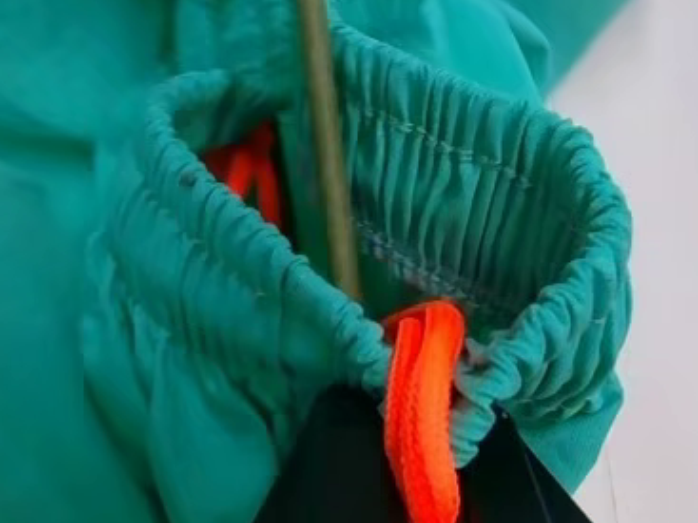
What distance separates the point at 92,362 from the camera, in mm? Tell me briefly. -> It's 100 millimetres away.
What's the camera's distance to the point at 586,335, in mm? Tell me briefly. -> Maybe 79 millimetres.
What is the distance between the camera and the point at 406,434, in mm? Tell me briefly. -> Close to 65 millimetres.
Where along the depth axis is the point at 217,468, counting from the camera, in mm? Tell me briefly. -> Maybe 91 millimetres.
